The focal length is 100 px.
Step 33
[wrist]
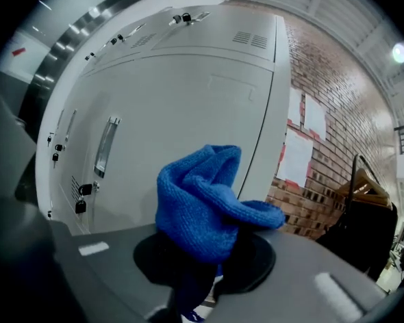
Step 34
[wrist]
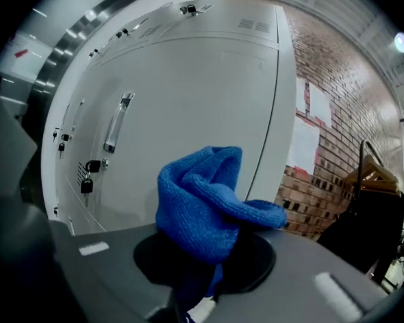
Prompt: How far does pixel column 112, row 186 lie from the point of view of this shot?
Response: It's roughly 14.0cm from the lens.

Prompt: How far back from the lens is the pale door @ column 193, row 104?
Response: About 11.5cm from the camera.

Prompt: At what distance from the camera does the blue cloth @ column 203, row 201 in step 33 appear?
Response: 6.6cm from the camera.

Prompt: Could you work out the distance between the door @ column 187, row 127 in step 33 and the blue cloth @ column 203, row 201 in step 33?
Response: About 8.8cm.

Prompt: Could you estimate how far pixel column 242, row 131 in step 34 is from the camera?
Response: Somewhere near 10.2cm.

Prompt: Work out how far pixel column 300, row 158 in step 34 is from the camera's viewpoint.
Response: Roughly 43.4cm.

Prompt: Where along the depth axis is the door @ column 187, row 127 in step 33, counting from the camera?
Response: Depth: 11.9cm.

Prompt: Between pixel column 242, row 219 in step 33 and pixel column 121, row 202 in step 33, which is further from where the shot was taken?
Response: Pixel column 121, row 202 in step 33 is the more distant one.

